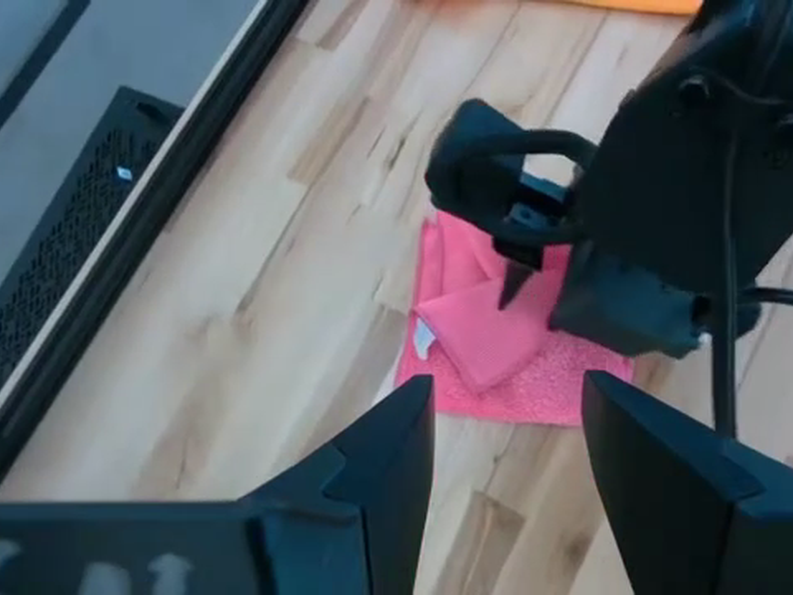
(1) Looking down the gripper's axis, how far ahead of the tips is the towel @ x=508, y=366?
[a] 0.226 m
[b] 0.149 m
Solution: a
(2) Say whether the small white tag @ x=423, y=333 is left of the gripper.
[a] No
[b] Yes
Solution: b
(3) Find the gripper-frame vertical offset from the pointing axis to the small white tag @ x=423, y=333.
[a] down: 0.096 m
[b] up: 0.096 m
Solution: a
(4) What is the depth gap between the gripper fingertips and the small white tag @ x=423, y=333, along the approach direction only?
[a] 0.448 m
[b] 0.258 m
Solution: b
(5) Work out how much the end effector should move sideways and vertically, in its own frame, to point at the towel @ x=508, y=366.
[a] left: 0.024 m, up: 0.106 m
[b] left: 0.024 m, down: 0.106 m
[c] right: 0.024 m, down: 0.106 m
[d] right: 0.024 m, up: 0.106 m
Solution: c
